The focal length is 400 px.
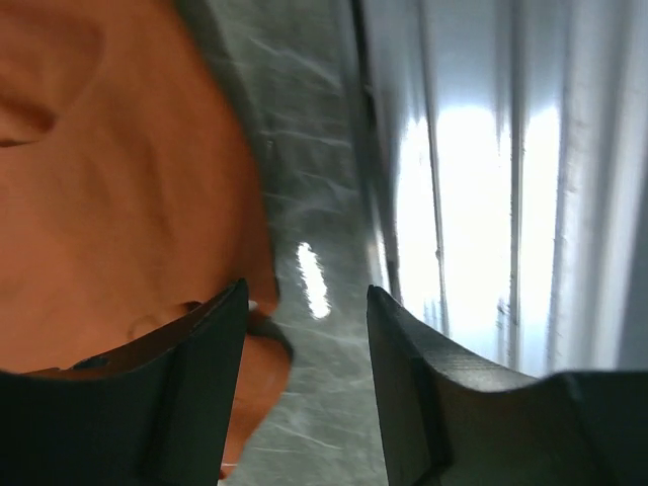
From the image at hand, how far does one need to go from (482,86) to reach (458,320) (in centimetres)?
9.4

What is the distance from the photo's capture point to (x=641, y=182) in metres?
0.14

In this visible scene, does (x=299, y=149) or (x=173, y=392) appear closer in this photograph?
(x=173, y=392)

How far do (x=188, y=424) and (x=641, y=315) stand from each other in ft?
0.57

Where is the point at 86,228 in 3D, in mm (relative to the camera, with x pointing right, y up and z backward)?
(-100, 7, -166)

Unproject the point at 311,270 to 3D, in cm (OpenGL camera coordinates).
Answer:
(-0.5, -1.1, -16.6)

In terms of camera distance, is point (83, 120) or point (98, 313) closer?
point (83, 120)

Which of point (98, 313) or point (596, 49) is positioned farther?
point (98, 313)

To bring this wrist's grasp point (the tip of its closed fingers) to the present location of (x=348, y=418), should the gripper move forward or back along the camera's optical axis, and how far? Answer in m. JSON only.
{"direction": "forward", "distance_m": 0.052}

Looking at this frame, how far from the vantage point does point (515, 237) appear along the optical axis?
0.494 feet

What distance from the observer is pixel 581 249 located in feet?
0.49

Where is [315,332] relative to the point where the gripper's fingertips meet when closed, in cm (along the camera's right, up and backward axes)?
(0.3, -2.2, -3.1)

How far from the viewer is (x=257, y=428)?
21.1 cm

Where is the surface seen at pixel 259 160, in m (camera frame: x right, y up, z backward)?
(-0.024, 0.032, -0.149)

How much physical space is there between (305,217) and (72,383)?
115mm

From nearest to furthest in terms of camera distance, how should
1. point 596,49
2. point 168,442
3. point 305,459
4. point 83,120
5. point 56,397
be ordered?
point 56,397
point 168,442
point 596,49
point 83,120
point 305,459

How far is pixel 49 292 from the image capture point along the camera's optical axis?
7.22 inches

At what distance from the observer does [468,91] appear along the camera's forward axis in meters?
0.13

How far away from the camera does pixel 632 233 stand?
14.4cm

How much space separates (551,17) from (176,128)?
0.421 feet

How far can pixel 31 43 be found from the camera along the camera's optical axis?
0.14 meters

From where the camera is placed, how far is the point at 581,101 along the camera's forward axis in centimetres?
12.8

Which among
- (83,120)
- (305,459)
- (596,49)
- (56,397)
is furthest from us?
(305,459)

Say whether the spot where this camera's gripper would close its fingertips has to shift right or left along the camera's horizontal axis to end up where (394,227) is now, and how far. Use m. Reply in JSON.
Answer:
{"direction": "right", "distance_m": 0.034}

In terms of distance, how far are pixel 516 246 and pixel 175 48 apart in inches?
5.63

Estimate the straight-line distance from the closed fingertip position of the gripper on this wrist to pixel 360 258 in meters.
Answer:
0.03

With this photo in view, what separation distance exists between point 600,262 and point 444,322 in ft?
0.21
